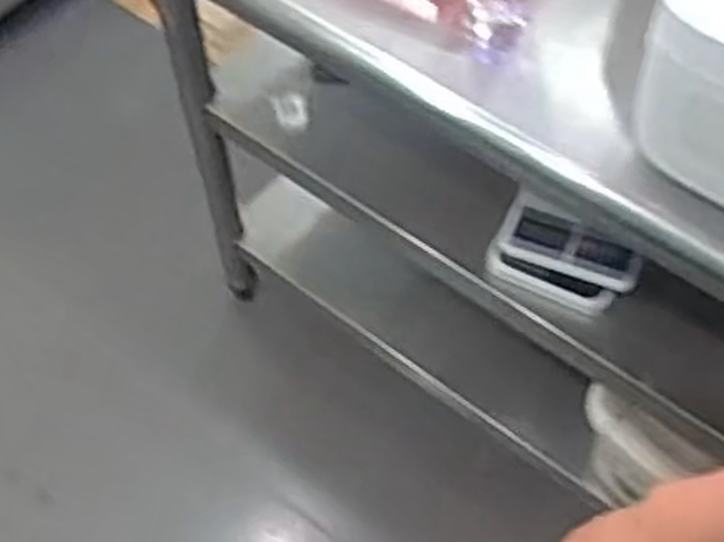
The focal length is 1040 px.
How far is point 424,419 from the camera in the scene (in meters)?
1.730

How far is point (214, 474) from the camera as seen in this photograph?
1.682m

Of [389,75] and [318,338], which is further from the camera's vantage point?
[318,338]

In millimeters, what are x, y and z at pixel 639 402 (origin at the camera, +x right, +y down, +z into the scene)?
(312, 148, 1167)

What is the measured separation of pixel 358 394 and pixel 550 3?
2.966 feet

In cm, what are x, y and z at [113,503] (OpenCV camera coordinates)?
(-38.5, 36.0, 163.7)

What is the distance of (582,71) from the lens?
1.022m

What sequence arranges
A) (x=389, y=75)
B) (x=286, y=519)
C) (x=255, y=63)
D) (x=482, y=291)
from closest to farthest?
1. (x=389, y=75)
2. (x=482, y=291)
3. (x=255, y=63)
4. (x=286, y=519)

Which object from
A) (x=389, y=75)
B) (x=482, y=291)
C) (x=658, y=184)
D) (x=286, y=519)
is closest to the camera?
(x=658, y=184)

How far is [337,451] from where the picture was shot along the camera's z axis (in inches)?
67.99

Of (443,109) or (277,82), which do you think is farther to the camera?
(277,82)

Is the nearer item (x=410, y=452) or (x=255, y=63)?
(x=255, y=63)

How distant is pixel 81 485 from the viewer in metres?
1.630

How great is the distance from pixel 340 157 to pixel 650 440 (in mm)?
509

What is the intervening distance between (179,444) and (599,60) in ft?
3.229

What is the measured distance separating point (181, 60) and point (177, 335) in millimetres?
541

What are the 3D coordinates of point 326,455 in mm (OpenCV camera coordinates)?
(-58, 303, 1721)

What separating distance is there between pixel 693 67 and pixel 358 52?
14.23 inches

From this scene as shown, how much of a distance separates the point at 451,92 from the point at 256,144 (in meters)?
0.440

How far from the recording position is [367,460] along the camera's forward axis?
1719mm

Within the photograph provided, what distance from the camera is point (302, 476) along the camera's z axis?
1710 millimetres

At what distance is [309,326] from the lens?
5.773 ft

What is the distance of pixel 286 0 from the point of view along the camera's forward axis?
1044 mm
